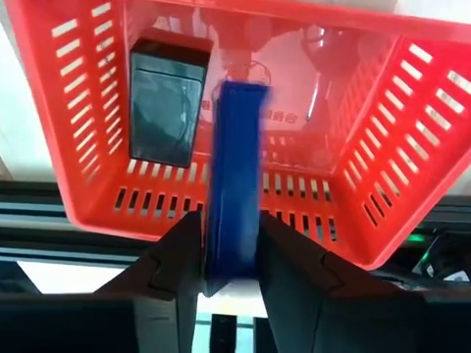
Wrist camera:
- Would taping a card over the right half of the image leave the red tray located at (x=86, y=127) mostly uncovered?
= yes
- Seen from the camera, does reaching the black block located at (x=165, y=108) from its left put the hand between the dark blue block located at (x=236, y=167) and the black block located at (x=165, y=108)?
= no
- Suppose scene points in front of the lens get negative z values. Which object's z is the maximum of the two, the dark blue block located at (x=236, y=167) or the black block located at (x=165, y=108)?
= the dark blue block
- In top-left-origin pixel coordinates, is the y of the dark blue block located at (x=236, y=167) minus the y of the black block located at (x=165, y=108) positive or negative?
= positive
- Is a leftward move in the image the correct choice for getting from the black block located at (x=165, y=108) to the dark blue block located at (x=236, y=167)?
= no
